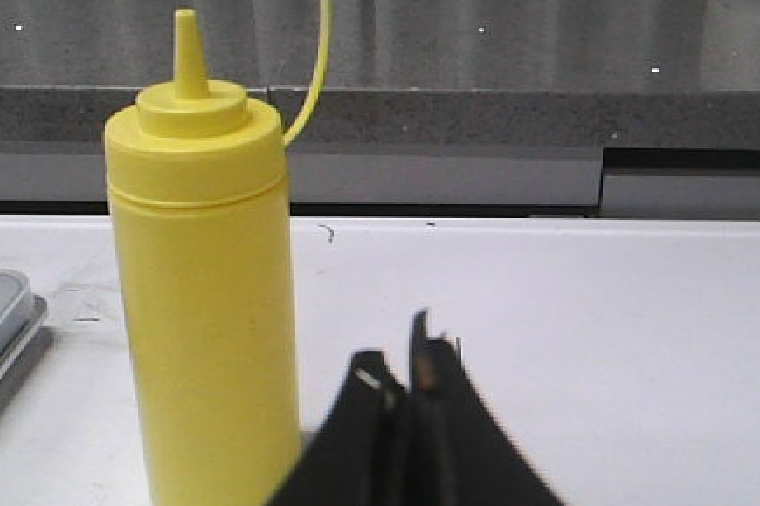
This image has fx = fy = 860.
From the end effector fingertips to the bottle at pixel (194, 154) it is 17.8 cm.
